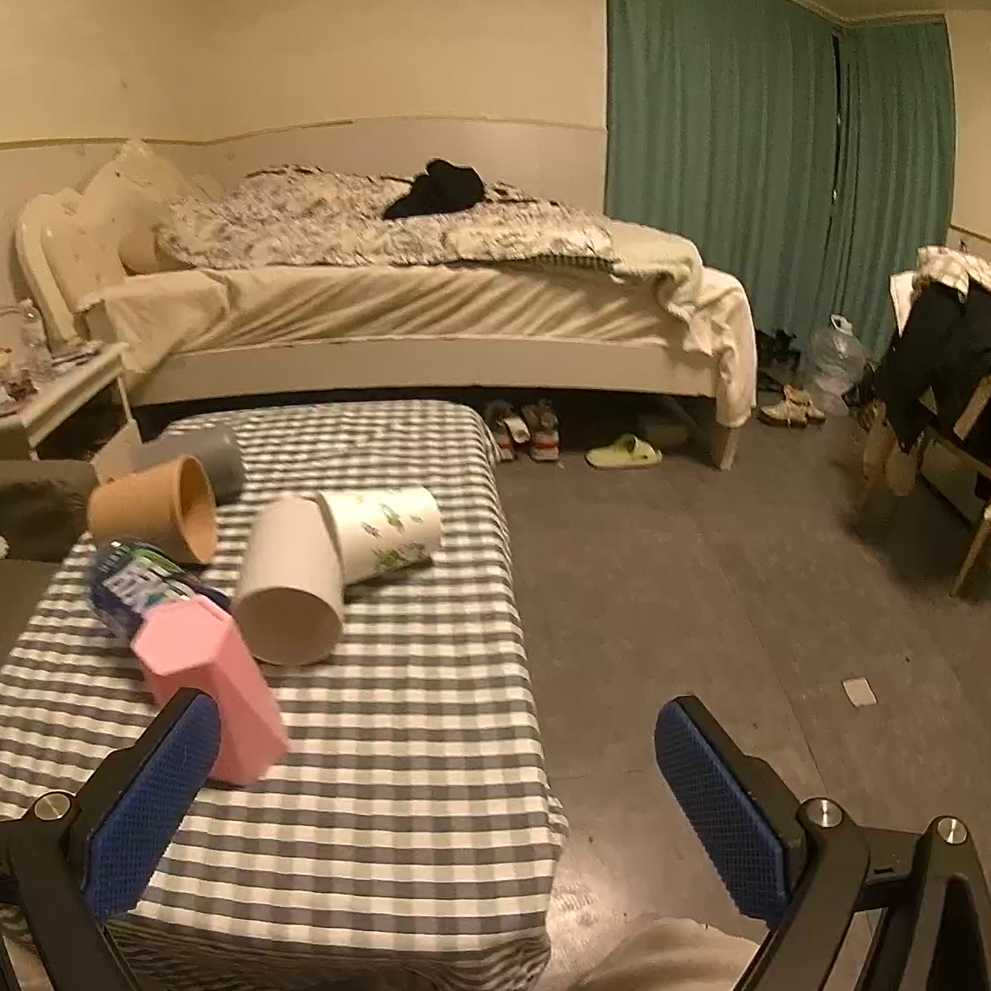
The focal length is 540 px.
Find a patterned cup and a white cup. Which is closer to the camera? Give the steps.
Patterned cup: at (385, 532), depth ≈ 36.9 cm
White cup: at (293, 580), depth ≈ 30.4 cm
Compare the depths: 30.4 < 36.9
Closer: white cup
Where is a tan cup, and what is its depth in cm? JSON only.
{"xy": [159, 511], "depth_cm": 36.0}
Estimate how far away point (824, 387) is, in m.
1.956
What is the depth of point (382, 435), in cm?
58.6
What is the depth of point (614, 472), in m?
1.517
